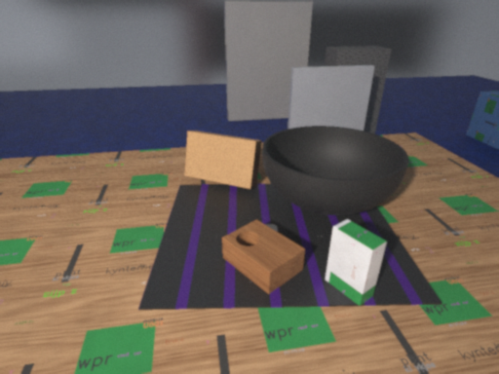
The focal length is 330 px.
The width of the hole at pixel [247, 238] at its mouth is 3.1 centimeters.
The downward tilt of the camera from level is 29°.
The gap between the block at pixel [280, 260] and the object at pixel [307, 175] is 6.7 centimeters.
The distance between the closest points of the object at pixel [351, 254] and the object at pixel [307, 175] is 7.5 centimeters.
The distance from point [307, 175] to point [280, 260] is 12.9 centimeters.
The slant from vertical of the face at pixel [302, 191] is 11°.
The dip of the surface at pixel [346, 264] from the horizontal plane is 90°.
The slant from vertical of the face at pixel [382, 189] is 7°.
